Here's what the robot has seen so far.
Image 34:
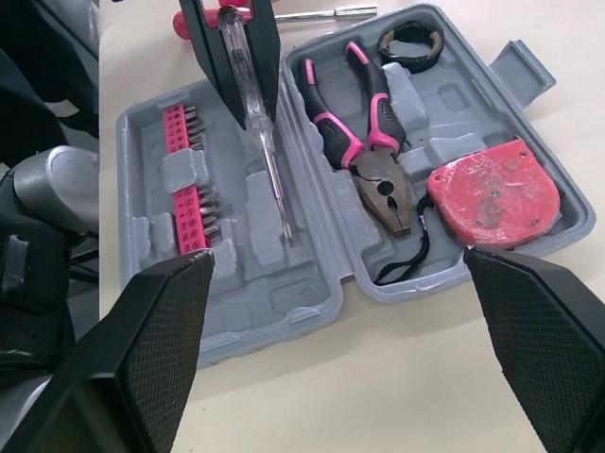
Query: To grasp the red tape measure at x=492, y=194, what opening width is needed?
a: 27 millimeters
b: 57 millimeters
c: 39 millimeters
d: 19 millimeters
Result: b
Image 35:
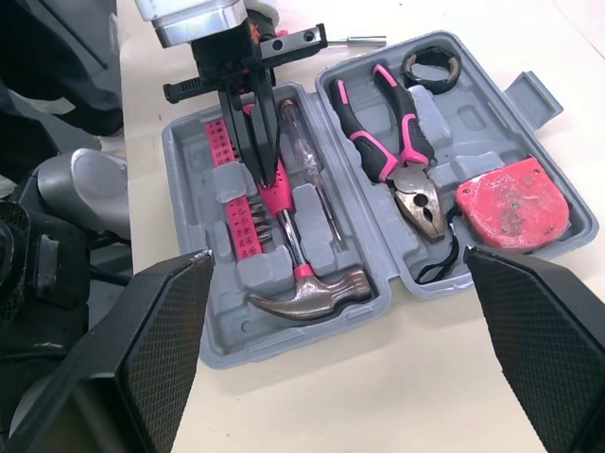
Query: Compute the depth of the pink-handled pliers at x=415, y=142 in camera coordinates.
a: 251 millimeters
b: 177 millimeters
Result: a
